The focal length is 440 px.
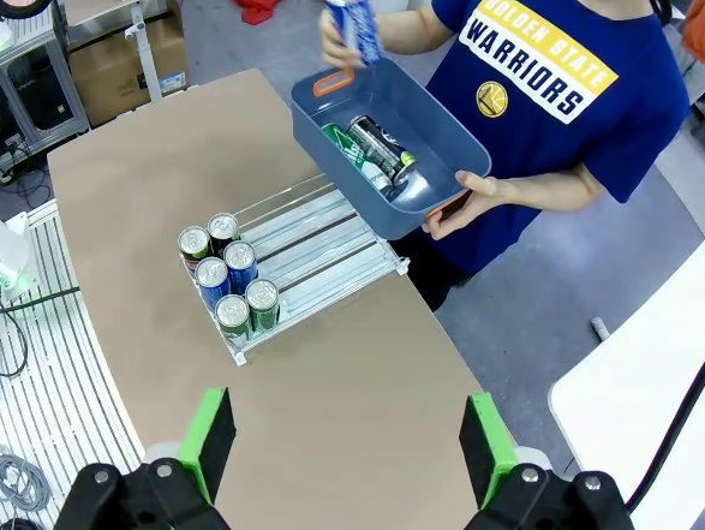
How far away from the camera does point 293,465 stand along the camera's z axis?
0.68 metres

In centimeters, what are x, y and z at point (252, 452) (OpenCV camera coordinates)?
(-16.9, 31.8, 67.5)

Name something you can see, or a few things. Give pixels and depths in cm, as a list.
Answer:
- black can (377, 150): 64.5 cm
- tub (437, 140): 66.4 cm
- dispenser (318, 228): 87.3 cm

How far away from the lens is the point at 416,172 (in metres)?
0.68

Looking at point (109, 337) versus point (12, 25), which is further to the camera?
point (12, 25)

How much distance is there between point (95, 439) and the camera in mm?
740

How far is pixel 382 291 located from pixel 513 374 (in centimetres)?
120.7

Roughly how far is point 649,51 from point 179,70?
207.8 centimetres

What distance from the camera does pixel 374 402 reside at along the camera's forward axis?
74.3 cm

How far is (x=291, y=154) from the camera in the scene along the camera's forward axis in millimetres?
948

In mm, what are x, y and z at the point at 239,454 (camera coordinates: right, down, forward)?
(-191, 322, 669)

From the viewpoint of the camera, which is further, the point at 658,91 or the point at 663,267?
the point at 663,267

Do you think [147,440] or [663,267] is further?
[663,267]

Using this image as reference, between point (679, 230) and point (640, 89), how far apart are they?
101.89 inches

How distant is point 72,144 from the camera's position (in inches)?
34.32

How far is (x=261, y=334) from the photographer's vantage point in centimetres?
74.3

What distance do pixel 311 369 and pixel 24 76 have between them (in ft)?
7.33

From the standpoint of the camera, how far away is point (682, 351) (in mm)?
918
